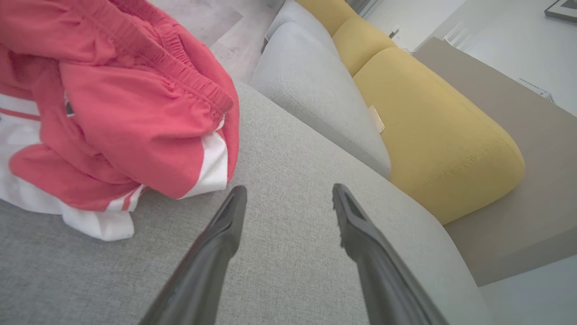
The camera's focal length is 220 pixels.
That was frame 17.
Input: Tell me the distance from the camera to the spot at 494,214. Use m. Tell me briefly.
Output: Approximately 0.794 m.
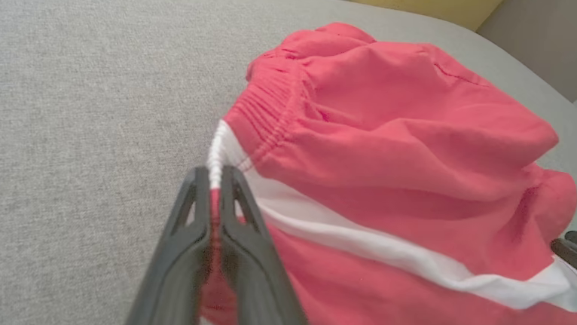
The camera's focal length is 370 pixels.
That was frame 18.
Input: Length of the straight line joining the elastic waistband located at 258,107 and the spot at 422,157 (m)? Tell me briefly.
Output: Around 0.069 m.
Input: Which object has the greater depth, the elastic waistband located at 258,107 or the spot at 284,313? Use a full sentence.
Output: The elastic waistband located at 258,107 is the more distant one.
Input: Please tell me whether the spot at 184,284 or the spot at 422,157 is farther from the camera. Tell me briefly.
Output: The spot at 422,157 is further away.
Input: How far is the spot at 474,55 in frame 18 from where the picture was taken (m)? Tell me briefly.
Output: Somewhere near 0.529 m.
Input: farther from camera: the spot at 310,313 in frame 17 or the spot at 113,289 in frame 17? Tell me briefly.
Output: Farther: the spot at 310,313 in frame 17
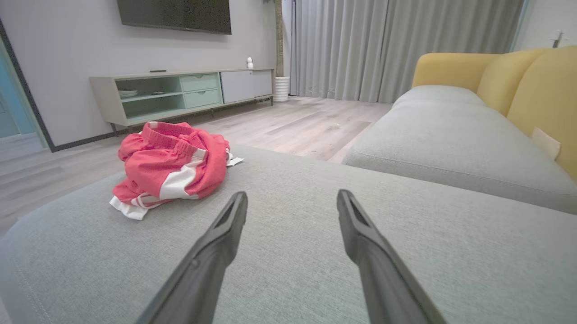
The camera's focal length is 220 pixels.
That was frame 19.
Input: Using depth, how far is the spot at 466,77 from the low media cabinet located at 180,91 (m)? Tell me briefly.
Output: Straight line: 2.800 m.
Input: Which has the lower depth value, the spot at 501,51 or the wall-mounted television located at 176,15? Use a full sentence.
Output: The wall-mounted television located at 176,15 is closer to the camera.
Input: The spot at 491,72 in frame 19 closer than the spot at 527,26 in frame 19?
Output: Yep.
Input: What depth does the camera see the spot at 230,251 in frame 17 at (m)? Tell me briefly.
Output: I'd say 0.080 m.
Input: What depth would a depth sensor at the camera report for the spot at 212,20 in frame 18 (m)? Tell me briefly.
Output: 0.299 m or so.
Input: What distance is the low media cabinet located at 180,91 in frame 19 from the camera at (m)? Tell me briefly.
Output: It's about 2.046 m away.
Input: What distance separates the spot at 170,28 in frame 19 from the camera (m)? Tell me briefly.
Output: About 2.064 m.
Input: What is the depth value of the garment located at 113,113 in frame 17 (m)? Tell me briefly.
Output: Somewhere near 0.120 m.
